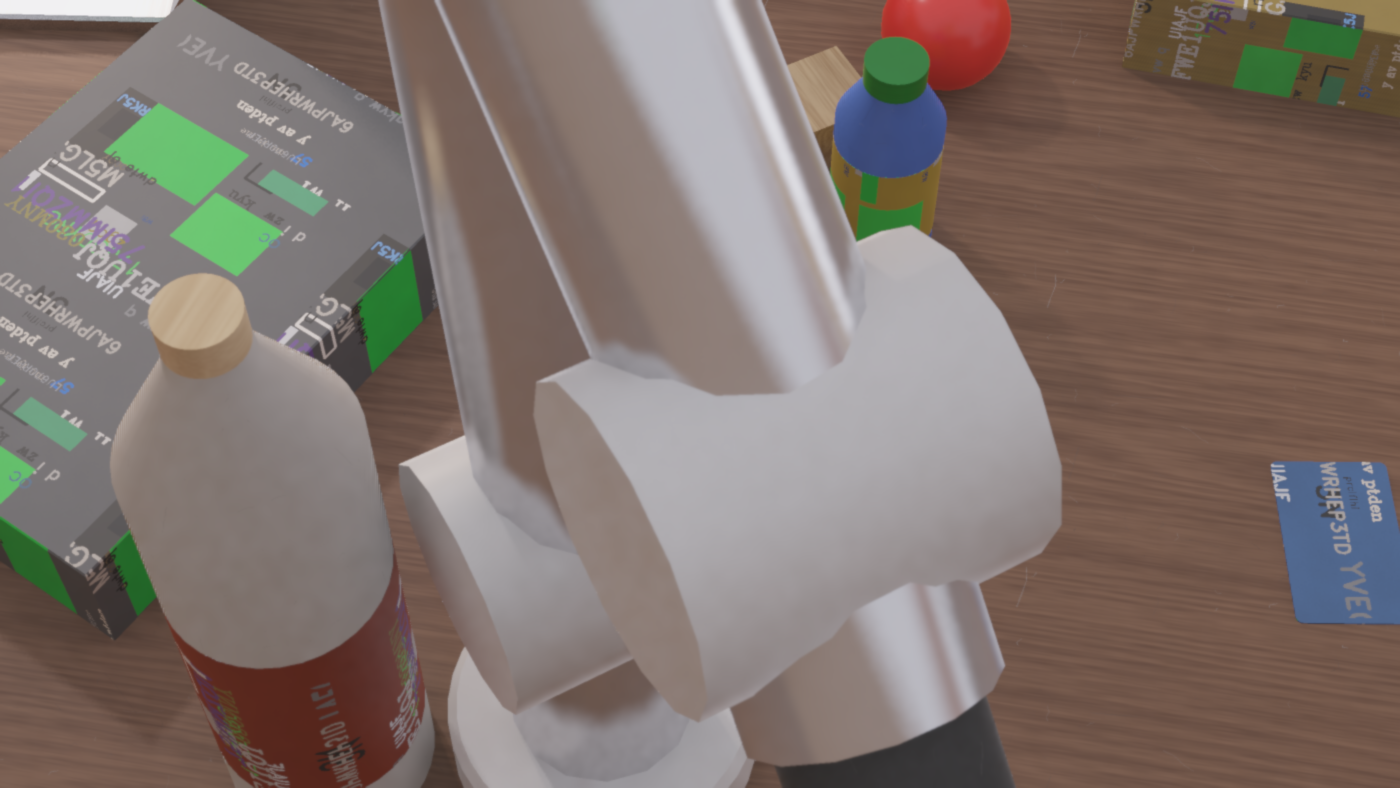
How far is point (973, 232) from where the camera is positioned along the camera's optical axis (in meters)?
1.10

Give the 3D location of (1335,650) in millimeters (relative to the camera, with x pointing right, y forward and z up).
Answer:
(282, 969, -114)

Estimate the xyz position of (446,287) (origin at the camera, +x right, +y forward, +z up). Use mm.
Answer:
(-78, 669, 33)

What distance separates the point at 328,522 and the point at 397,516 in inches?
10.75

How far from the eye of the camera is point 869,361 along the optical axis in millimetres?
555

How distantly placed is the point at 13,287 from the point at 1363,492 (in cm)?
63.3

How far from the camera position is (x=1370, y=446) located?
103.1 cm

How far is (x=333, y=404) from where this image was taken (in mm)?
741

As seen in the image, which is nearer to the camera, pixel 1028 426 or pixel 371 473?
pixel 1028 426

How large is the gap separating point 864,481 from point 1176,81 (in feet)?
2.23

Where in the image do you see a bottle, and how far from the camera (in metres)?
(271, 551), 0.728 metres

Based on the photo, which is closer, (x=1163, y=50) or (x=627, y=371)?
(x=627, y=371)

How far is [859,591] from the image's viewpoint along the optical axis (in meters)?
0.56

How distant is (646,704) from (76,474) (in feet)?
0.93

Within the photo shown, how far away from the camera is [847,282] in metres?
0.56

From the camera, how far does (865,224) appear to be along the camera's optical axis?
1.06 meters

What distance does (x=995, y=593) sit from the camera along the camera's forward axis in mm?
985

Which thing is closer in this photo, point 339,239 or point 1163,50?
point 339,239
